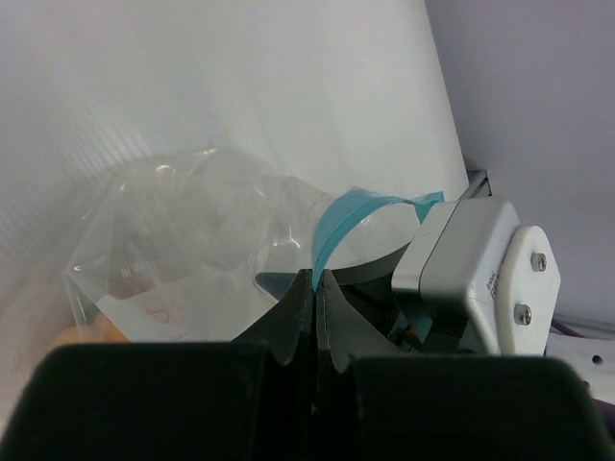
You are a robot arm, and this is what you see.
Q1. Does point (528,246) appear deeper in the image than point (158,54)?
A1. No

Q2. Does point (454,198) appear deeper in the image than point (190,32)?
A2. Yes

Q3. Does point (539,249) appear deeper in the image than point (418,177)?
A3. No

Q4. Looking at this photo, what's the depth of point (457,319)?
A4. I'd estimate 9.4 cm.

Q5. Distance from point (158,54) to point (528,246)?
A5. Roughly 24.4 cm in a straight line.

Q6. distance from point (454,198) to point (457,319)?
A6. About 45.7 cm apart.

Q7. I'd like to know the distance between point (418,177) and point (190,32).
A7. Around 30.1 cm.

